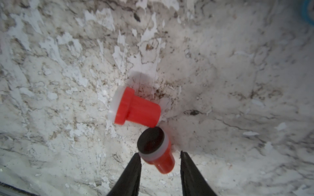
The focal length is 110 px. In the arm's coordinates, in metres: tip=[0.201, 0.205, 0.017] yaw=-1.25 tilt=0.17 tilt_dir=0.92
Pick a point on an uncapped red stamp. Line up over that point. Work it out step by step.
Uncapped red stamp: pixel (155, 150)
Where the gripper would land: (158, 160)
Error right in the image ~ -0.002 m
Error up in the image ~ 0.017 m
Image right, in the arm's axes = (cos(yaw), sin(yaw)) = (cos(-1.25), sin(-1.25)) = (0.315, -0.949)
Image up, in the arm's axes = (-sin(yaw), cos(yaw)) = (0.949, 0.315)
Move = error right * image right + error up * image up = -0.002 * (0.315, -0.949) + 0.017 * (0.949, 0.315) = (0.016, 0.007) m
New position = tip + move = (0.201, 0.205) + (0.016, 0.007) = (0.217, 0.212) m
Distance to move = sqrt(0.016**2 + 0.007**2) = 0.017 m
Lined up already (within 0.02 m)? 0.017 < 0.02, so yes
